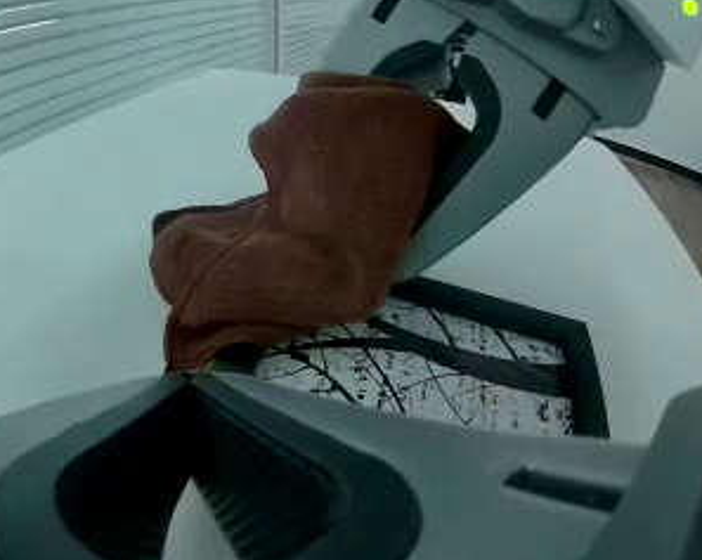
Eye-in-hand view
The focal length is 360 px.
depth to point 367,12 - 12 cm
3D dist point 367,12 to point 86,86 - 38 cm
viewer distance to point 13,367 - 10 cm
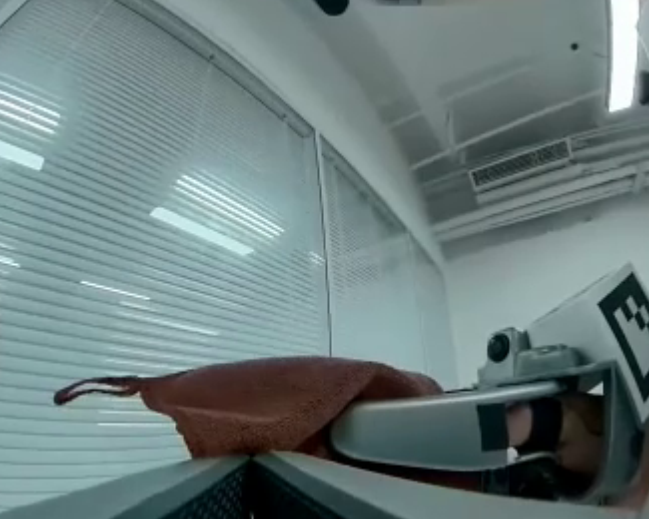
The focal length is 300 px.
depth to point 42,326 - 32 cm
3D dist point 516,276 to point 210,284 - 279 cm
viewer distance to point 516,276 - 260 cm
